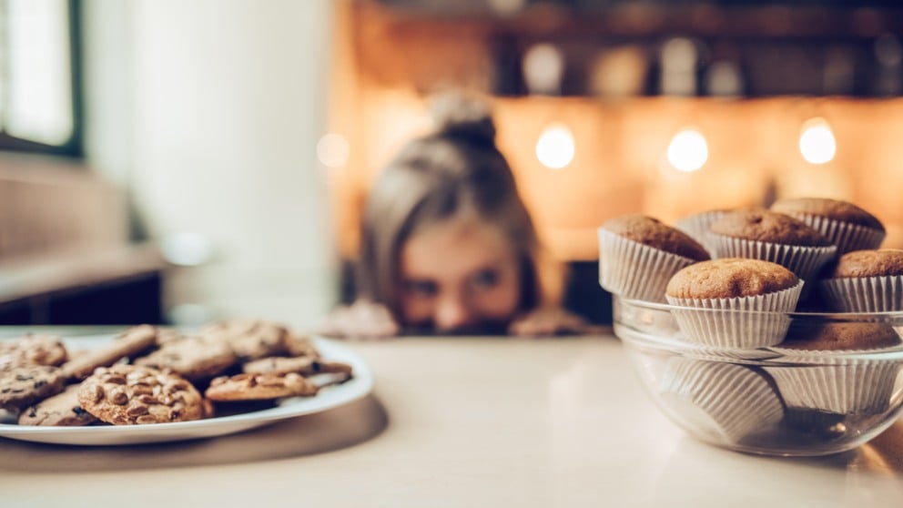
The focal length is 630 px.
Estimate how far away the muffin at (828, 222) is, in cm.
50.2
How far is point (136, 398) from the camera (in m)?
0.460
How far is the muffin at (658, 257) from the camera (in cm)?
50.0
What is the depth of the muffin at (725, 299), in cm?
42.0
